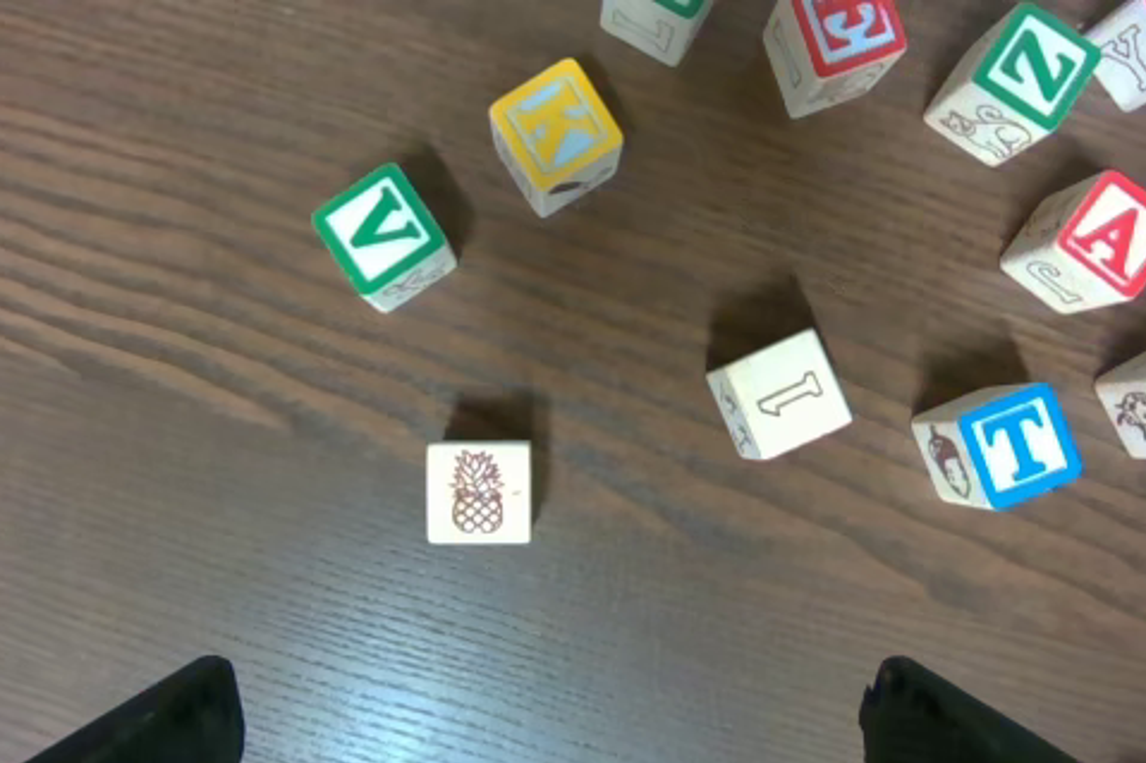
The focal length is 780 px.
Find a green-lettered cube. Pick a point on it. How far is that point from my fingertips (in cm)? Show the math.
Where the fingertips would meet: pixel (538, 707), depth ≈ 9.5 cm
Green-lettered cube: pixel (383, 237), depth ≈ 22.8 cm
Forward = object depth - fingertip depth = 22.8 - 9.5 = 13.3 cm
Right of the fingertips ≈ -4.7 cm
Down from the fingertips ≈ -9.1 cm
Distance = √(forward² + right² + down²) = √(13.3² + (-4.7)² + (-9.1)²) = 16.8 cm
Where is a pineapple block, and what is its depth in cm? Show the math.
Position in the image: (479, 469)
Edge pixels: (427, 492), (529, 492)
Size in pixels = 529 - 427 = 102 px
Real size ≈ 3.0 cm
Distance = focal length · real size / size in pixels = 780 · 3.0 / 102 = 22.9 cm
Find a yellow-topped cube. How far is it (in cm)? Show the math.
Position in the image: (558, 139)
Edge pixels: (507, 168), (604, 107)
Size in pixels = √((604 - 507)² + (168 - 107)²) = 115 px
Real size ≈ 3.4 cm
Distance = focal length · real size / size in pixels = 780 · 3.4 / 115 = 23.1 cm
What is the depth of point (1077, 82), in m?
0.23
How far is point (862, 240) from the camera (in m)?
0.26
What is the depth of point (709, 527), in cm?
25.9
